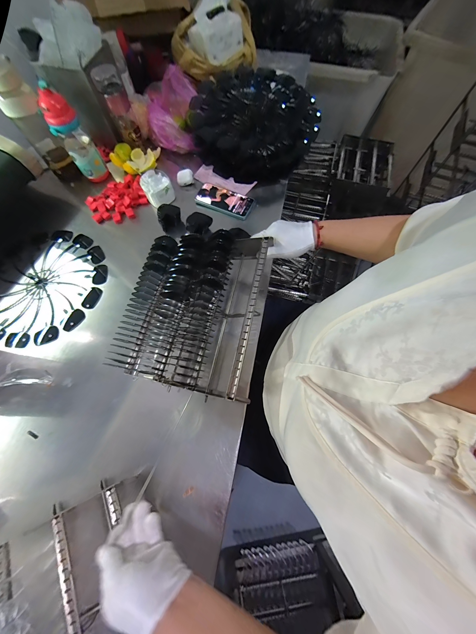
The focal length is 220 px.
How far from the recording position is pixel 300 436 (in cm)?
24.2

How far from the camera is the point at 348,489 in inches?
7.57

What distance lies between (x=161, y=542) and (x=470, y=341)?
42.9 cm

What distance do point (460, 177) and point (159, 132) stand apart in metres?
1.314

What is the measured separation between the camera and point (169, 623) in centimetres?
23.2

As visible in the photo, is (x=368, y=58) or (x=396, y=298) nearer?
(x=396, y=298)

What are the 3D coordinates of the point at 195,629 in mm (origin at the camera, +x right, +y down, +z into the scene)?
(-45, 329, 231)

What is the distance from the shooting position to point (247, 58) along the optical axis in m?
0.749

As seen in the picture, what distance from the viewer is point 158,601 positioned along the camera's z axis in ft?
0.800

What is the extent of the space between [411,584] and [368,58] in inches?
80.00

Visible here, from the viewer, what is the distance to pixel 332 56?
123.9 centimetres

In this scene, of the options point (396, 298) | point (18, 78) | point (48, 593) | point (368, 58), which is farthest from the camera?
point (368, 58)

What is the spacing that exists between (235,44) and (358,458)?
1.135 metres

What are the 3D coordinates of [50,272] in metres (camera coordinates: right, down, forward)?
(-0.491, -0.116, 0.577)

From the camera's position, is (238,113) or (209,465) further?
(238,113)

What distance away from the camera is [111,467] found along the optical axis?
423mm

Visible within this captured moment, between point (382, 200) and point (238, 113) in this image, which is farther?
point (382, 200)

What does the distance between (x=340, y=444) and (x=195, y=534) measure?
34.4 cm

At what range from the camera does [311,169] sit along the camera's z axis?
111.4 centimetres

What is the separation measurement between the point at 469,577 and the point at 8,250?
3.151ft

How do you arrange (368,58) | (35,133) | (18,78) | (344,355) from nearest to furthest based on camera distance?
1. (344,355)
2. (18,78)
3. (35,133)
4. (368,58)

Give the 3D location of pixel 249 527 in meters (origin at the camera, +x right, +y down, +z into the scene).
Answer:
(0.056, 0.987, 1.032)

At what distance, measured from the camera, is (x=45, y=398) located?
18.43 inches
